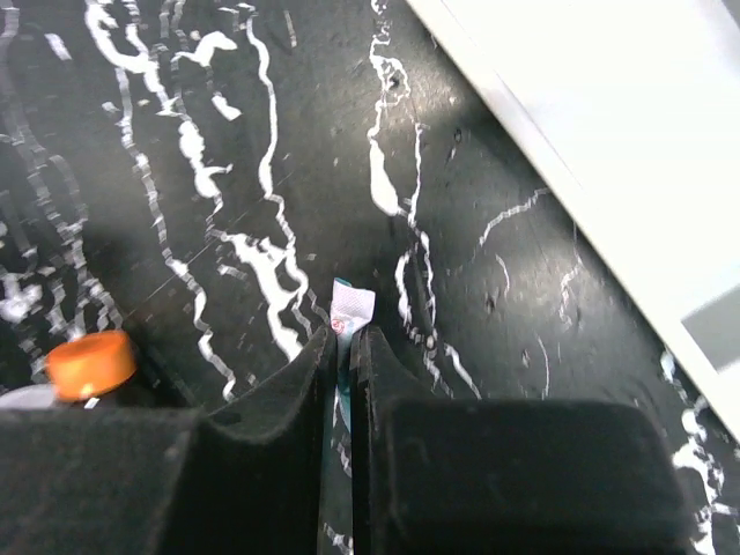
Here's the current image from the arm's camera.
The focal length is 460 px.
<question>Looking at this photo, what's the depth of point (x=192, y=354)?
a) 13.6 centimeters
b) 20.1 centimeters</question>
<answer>b) 20.1 centimeters</answer>
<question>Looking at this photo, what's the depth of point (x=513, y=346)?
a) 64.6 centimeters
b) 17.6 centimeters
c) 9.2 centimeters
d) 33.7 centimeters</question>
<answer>b) 17.6 centimeters</answer>
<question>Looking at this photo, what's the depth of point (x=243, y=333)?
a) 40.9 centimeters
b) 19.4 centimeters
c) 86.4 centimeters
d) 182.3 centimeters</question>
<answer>b) 19.4 centimeters</answer>
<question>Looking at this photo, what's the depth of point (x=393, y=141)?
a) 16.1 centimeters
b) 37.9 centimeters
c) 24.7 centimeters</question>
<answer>a) 16.1 centimeters</answer>
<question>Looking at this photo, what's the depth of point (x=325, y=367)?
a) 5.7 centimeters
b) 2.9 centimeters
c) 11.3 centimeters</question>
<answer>c) 11.3 centimeters</answer>
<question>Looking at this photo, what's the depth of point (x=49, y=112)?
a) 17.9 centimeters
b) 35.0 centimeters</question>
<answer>a) 17.9 centimeters</answer>
